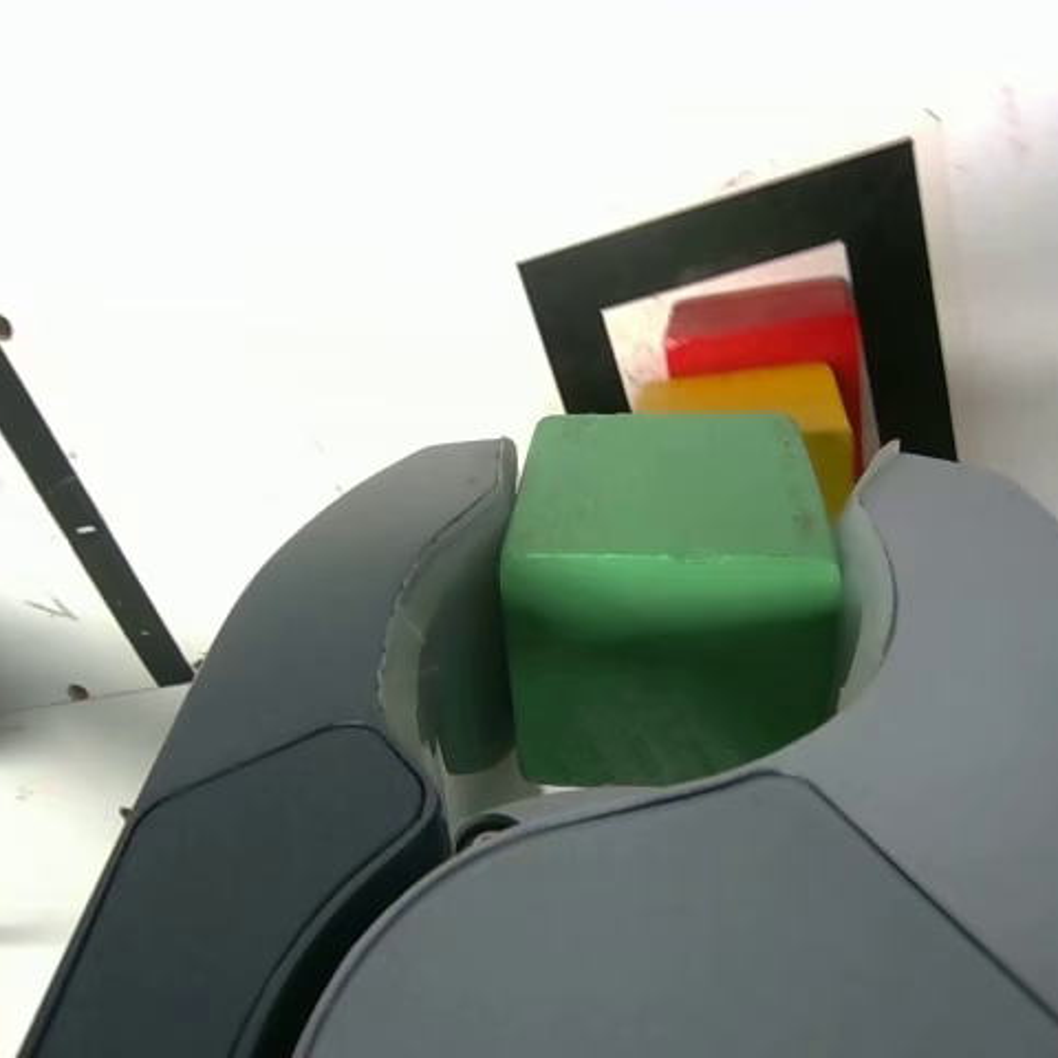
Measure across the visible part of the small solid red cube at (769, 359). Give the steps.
Real size ≈ 4.0 cm
Endpoints: (666, 359), (860, 359)
Size in pixels = 860 − 666 = 194 px
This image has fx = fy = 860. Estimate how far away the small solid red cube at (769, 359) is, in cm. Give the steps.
Depth = focal length × real size / size in pixels = 860 × 4.0 / 194 = 17.7 cm
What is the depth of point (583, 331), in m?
0.231
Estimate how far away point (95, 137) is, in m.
0.235
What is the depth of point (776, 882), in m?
0.056
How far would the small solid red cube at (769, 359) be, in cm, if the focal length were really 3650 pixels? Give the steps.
Depth = focal length × real size / size in pixels = 3650 × 4.0 / 194 = 75.3 cm
